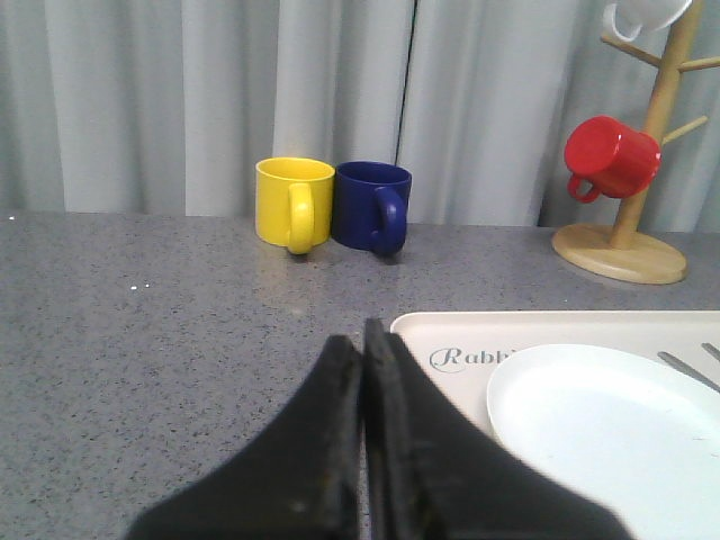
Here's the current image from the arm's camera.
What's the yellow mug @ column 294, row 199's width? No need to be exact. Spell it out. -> eight centimetres
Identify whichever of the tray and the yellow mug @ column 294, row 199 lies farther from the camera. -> the yellow mug
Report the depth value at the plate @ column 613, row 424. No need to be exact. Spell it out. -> thirty-nine centimetres
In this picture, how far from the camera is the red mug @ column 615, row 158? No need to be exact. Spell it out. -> fifty-five centimetres
